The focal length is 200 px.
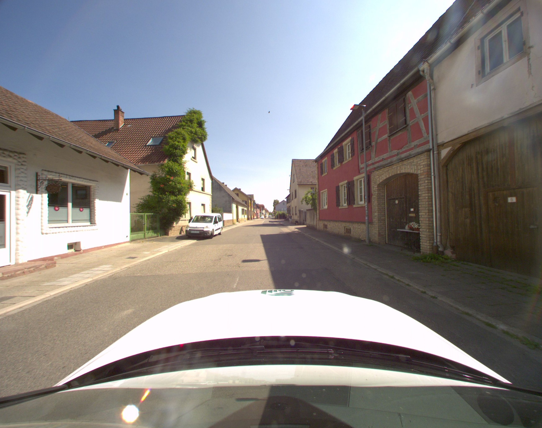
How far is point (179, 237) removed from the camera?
46.0 ft

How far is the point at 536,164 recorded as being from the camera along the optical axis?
4.22m

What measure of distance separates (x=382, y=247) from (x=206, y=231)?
10.2m

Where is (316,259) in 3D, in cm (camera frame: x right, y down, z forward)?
(140, 155, 677)

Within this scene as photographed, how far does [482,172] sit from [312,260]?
16.7 ft

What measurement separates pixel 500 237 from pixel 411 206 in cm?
285

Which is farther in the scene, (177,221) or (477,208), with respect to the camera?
(177,221)

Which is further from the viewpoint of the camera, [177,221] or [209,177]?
[209,177]

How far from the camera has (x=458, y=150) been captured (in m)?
5.76

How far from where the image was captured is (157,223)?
14.1 metres

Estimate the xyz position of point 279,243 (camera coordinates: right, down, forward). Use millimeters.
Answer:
(242, 1606, 10884)

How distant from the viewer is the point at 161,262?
686 centimetres

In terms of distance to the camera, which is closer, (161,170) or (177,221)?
(161,170)

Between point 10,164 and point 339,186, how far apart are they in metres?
14.3

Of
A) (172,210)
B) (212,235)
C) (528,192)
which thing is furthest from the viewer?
(172,210)

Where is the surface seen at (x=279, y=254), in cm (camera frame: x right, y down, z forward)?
(19, 157, 772)

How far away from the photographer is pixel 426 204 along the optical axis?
6.48 meters

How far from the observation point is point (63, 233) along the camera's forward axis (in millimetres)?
7558

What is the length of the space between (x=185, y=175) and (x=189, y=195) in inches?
74.2

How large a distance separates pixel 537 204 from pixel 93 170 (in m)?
14.4

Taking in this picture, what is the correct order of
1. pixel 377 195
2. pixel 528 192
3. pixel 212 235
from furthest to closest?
1. pixel 212 235
2. pixel 377 195
3. pixel 528 192

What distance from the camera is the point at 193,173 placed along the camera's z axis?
19107 millimetres

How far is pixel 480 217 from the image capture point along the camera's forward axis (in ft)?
17.3
